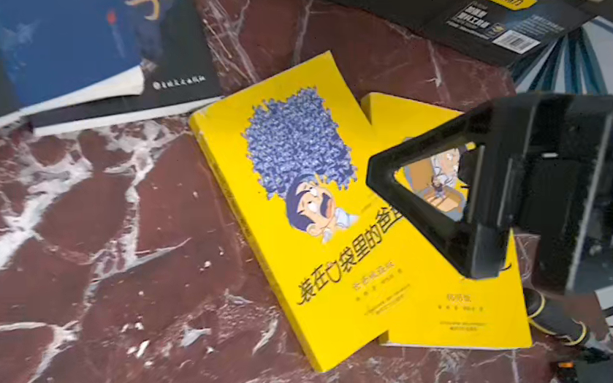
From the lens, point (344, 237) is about 41.7 centimeters away.
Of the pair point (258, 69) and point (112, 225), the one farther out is point (258, 69).
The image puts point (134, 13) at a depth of 36.7 centimeters.
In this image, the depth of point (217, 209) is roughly 37.8 centimeters.
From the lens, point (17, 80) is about 29.1 centimeters away.
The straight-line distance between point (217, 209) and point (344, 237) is 10.6 centimeters.
